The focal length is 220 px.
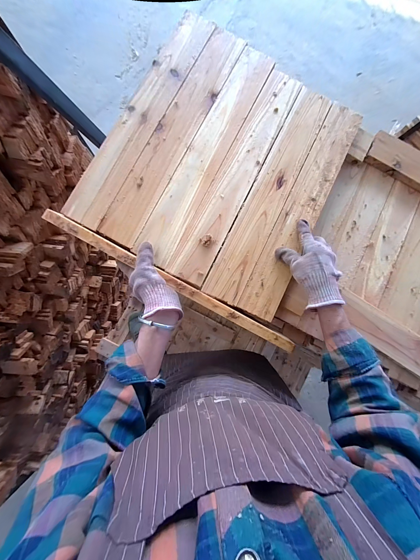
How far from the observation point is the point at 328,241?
0.488 metres

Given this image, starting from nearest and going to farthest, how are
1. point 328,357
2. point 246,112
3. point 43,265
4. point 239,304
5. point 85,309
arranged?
point 328,357 → point 239,304 → point 246,112 → point 43,265 → point 85,309

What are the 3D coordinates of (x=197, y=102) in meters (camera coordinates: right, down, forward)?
(-0.025, -0.358, 0.447)

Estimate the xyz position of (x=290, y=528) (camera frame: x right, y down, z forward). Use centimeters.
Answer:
(5.9, 18.0, 16.1)

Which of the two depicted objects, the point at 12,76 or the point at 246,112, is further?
the point at 12,76

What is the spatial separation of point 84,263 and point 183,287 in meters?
1.138

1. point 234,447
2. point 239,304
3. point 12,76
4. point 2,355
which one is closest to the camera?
point 234,447

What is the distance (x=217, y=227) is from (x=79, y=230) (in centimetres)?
24.2

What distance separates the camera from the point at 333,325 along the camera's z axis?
354mm

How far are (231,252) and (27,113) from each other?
0.878 metres

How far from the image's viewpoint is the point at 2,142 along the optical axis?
70.6 centimetres

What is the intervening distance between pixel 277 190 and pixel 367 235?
0.236m

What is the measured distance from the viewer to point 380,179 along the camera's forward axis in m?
0.510

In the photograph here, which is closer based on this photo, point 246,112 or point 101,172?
point 101,172

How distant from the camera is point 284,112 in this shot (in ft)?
1.520

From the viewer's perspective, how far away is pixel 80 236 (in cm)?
38.4

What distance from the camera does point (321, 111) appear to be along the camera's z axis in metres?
0.471

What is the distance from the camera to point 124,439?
0.926 feet

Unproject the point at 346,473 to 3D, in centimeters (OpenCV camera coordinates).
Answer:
(11.4, 16.1, 18.5)

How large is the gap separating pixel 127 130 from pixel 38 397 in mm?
1179

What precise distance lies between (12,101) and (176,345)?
3.657ft

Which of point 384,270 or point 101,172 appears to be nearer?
point 101,172

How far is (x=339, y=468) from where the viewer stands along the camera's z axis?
192mm
